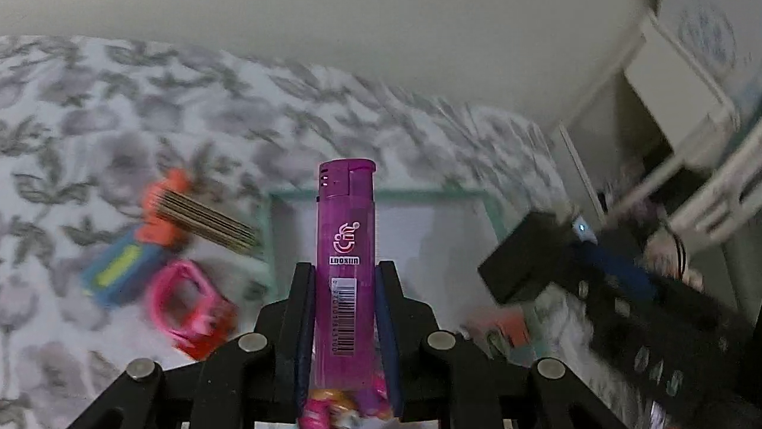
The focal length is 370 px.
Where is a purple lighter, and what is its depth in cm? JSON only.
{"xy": [343, 359], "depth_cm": 10.8}
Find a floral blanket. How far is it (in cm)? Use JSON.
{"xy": [67, 148], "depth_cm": 26.7}
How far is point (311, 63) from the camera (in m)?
0.441
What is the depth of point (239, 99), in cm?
36.9
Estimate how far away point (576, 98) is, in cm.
52.9
